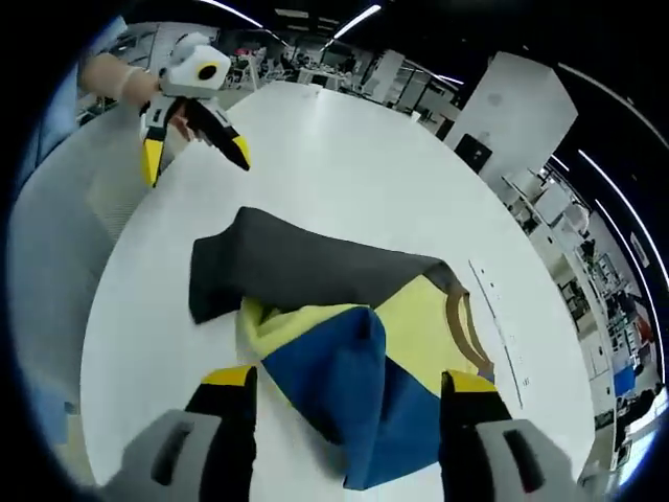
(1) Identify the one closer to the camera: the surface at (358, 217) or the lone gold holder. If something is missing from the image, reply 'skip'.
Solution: skip
